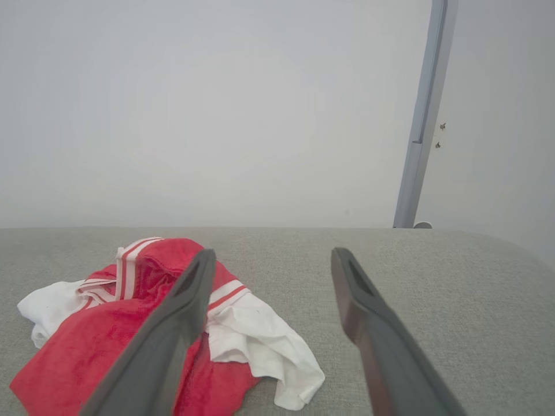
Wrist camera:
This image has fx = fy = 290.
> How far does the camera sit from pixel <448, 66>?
51.4 centimeters
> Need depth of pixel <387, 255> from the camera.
37.2 centimeters
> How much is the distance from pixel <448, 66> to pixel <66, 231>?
73.3 centimeters
